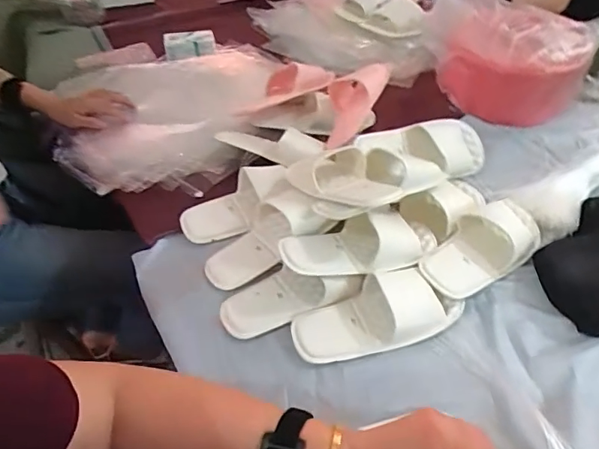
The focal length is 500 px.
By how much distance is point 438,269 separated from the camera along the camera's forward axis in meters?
0.657

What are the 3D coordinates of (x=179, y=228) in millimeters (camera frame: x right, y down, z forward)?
(-191, 7, 802)

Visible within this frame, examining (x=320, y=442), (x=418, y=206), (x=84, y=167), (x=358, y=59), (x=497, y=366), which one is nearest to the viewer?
(x=320, y=442)

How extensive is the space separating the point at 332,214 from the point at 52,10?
100.4 cm

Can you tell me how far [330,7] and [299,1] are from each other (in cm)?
9.4

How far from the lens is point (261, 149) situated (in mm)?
876

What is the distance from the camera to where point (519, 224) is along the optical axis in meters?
0.726

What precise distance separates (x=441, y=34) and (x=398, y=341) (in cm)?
79.9

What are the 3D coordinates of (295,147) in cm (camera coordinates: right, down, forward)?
(-0.7, -12.9, 84.3)

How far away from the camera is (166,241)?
2.548ft

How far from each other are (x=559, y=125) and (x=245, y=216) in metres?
0.636

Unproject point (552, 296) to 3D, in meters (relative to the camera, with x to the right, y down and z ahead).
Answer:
(0.335, 0.096, 0.644)

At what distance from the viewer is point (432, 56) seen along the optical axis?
3.637 ft

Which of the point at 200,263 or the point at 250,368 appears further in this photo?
the point at 200,263

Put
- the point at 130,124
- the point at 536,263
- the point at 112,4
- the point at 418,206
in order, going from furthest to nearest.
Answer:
1. the point at 112,4
2. the point at 130,124
3. the point at 418,206
4. the point at 536,263

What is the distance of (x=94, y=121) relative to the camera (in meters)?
0.963

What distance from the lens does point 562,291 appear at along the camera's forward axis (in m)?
0.632

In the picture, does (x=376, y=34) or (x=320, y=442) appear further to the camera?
(x=376, y=34)

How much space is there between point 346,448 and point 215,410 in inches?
4.40

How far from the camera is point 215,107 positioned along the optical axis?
3.098 ft

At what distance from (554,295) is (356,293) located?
26.1 centimetres

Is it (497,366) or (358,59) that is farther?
(358,59)

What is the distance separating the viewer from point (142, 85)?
1.024m
